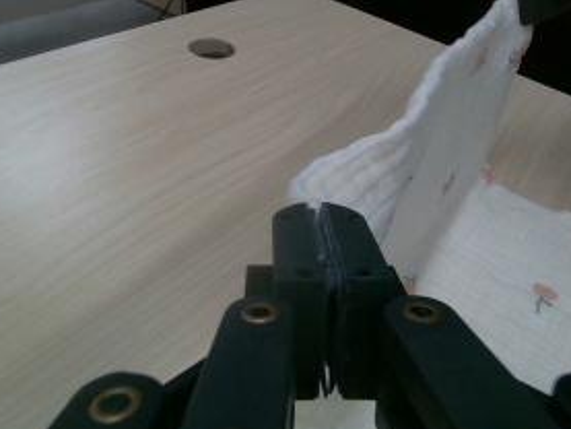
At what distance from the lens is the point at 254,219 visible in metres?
0.297

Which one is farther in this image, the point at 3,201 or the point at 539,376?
the point at 3,201

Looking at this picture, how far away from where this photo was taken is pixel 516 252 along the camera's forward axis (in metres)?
0.309

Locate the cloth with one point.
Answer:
(444, 149)

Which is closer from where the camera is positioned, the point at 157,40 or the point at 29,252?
the point at 29,252

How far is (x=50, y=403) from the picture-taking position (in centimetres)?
19.8

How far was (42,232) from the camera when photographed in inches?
10.43

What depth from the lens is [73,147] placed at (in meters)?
0.324

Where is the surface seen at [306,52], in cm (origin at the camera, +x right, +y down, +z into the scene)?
(2.2, -17.8, 49.1)

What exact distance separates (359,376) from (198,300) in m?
0.180

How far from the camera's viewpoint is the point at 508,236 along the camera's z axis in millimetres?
321

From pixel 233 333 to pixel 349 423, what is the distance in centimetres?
16.8

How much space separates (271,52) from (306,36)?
0.066m

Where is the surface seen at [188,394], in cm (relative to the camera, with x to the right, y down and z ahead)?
(-1.4, 2.6, 6.4)

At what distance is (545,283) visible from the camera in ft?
0.959

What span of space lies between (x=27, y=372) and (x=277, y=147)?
22.9cm

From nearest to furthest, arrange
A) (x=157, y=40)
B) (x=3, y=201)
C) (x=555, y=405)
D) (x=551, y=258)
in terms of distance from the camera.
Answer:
(x=555, y=405) → (x=3, y=201) → (x=551, y=258) → (x=157, y=40)

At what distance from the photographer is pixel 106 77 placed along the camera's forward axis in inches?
15.69
